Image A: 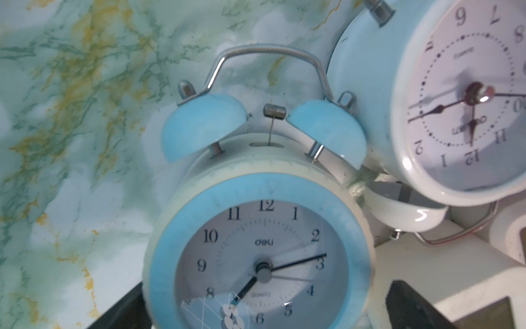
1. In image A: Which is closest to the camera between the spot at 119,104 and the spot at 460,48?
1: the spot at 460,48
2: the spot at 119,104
1: the spot at 460,48
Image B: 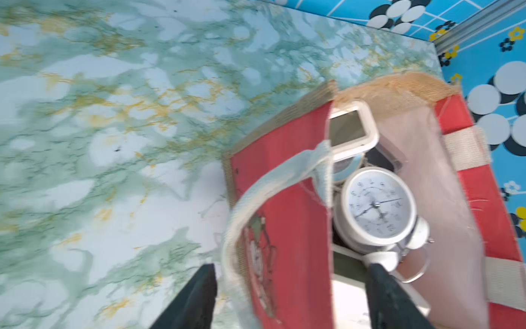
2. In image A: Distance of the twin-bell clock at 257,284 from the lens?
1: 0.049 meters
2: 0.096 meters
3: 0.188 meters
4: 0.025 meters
2: 0.096 meters
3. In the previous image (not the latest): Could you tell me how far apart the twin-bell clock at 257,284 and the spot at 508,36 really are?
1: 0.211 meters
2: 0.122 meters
2: 0.122 meters
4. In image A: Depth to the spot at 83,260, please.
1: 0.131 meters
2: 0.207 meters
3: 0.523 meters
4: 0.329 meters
1: 0.131 meters
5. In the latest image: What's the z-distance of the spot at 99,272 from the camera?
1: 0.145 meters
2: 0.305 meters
2: 0.305 meters
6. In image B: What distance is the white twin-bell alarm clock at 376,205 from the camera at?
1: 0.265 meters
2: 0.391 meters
1: 0.265 meters
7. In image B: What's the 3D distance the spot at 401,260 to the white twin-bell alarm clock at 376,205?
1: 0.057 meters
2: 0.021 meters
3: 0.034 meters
1: 0.057 meters
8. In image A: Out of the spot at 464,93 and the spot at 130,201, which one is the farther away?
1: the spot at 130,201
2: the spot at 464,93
1: the spot at 130,201
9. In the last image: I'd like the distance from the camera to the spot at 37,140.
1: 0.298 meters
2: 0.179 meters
1: 0.298 meters
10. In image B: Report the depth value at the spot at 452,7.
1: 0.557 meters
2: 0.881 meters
1: 0.557 meters
